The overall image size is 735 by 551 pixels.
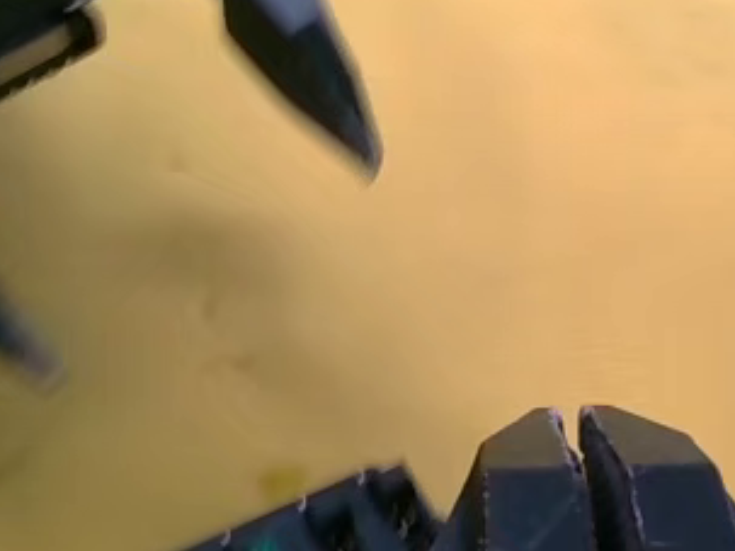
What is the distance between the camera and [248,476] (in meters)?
0.229

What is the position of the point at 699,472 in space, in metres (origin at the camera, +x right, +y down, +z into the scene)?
(0.027, 0.016, 0.074)

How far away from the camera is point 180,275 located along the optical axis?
0.259 meters

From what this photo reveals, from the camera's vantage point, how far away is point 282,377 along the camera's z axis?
0.810 feet

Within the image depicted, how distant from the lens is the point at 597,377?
260mm

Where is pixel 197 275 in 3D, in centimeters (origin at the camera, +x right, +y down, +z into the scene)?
(-4.4, 0.0, 26.0)

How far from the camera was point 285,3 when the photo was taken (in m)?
0.202

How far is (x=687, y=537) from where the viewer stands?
0.068m

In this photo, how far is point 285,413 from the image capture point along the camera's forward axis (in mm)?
241

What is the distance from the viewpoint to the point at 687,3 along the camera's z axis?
1.258 feet

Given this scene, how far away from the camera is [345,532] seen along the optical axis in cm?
20.1
